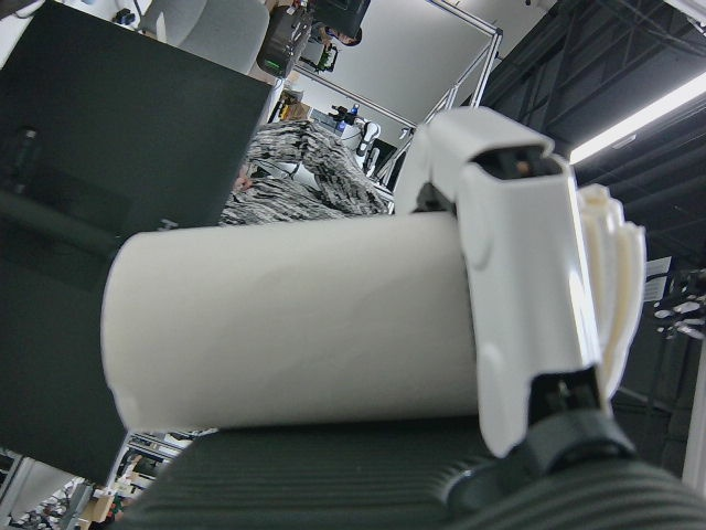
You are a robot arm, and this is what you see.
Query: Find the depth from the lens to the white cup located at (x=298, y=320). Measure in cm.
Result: 11.5 centimeters
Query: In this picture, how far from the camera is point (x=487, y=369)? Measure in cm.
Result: 9.8 centimeters
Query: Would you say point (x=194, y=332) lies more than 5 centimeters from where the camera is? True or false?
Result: true
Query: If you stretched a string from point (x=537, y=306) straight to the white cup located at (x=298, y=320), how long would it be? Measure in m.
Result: 0.051 meters
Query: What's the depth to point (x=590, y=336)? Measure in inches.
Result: 3.6 inches
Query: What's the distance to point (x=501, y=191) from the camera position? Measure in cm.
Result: 9.4 centimeters
